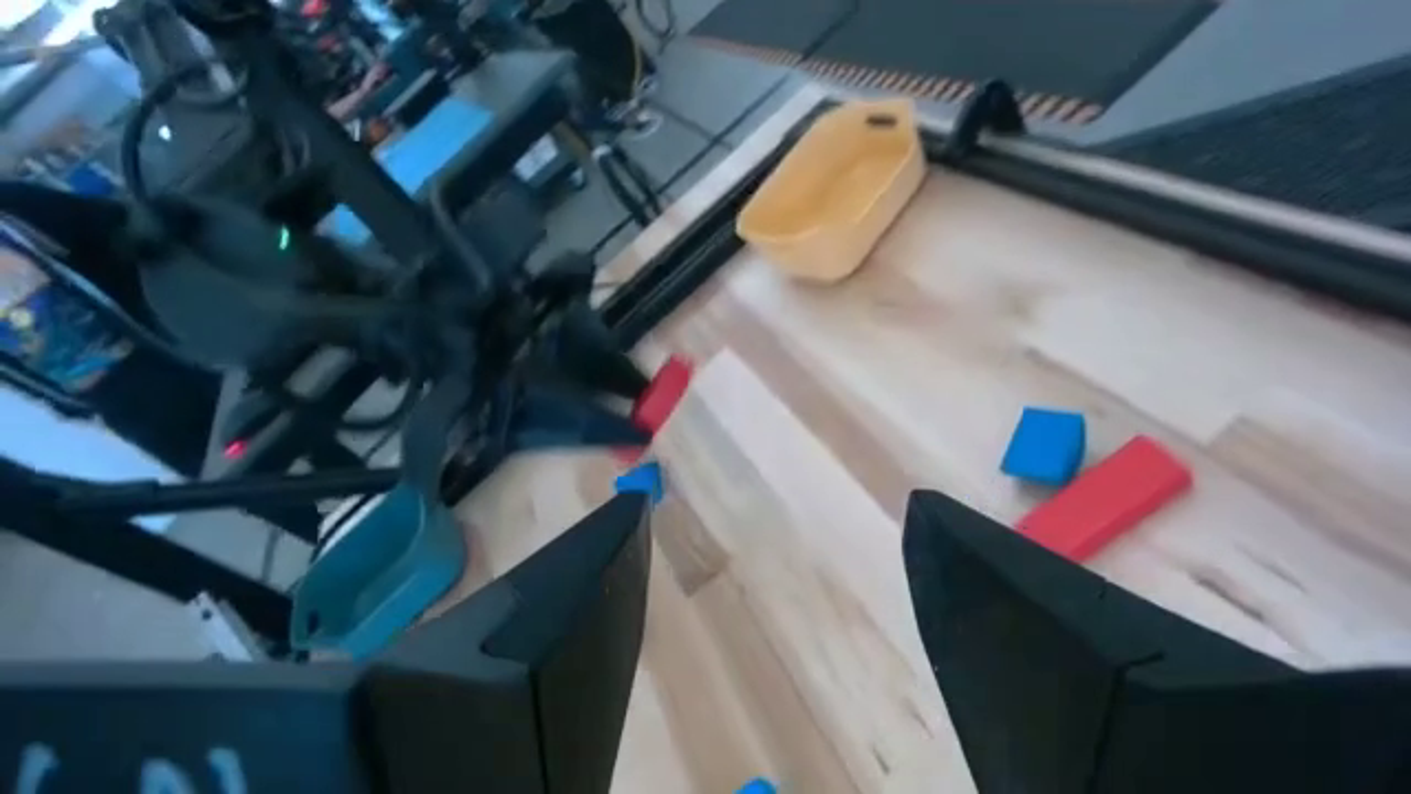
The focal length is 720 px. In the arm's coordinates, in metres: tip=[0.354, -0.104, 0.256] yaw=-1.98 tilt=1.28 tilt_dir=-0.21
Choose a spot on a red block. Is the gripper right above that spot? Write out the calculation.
Red block: pixel (1118, 492)
Going straight down, the gripper lands: below the picture
Error right in the picture ~ 0.057 m
Error up in the picture ~ 0.152 m
Picture right, in the arm's axes = (cos(yaw), sin(yaw)) = (cos(-1.98), sin(-1.98)) = (-0.398, -0.917)
Picture up, in the arm's axes = (-sin(yaw), cos(yaw)) = (0.917, -0.398)
Move = error right * picture right + error up * picture up = 0.057 * (-0.398, -0.917) + 0.152 * (0.917, -0.398) = (0.117, -0.113) m
New position = tip + move = (0.354, -0.104) + (0.117, -0.113) = (0.471, -0.217) m
Distance to move = sqrt(0.117**2 + (-0.113)**2) = 0.163 m
Lined up (within 0.02 m)? 0.163 >= 0.02, so no
